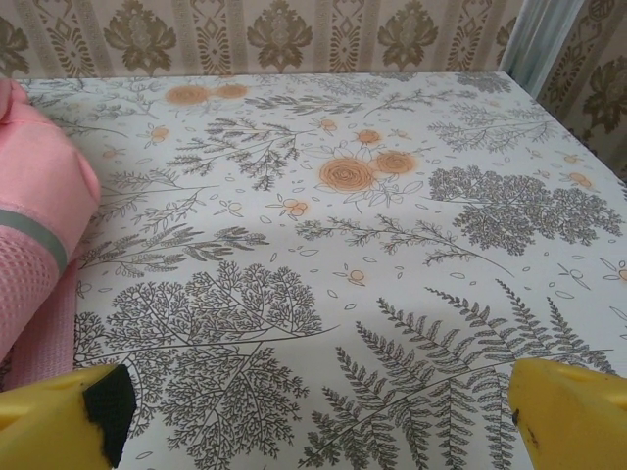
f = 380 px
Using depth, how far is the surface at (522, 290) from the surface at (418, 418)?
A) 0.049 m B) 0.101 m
B)
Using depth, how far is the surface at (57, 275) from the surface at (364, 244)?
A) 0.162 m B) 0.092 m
A)
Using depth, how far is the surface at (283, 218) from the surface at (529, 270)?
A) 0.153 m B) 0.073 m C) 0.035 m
A)
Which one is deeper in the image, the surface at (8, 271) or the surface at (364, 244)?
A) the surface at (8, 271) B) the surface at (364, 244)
B)
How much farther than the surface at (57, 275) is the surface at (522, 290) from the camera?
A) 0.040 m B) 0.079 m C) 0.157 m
A)
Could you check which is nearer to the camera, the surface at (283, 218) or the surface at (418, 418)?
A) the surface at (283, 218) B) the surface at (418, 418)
B)
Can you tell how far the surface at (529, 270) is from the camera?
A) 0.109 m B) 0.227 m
B)
